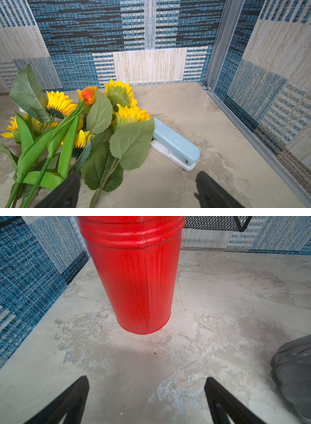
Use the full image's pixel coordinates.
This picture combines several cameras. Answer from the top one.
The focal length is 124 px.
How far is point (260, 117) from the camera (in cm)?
30.3
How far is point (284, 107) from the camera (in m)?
0.25
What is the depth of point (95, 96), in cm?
26.2
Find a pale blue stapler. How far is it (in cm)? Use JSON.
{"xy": [176, 146], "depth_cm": 21.0}
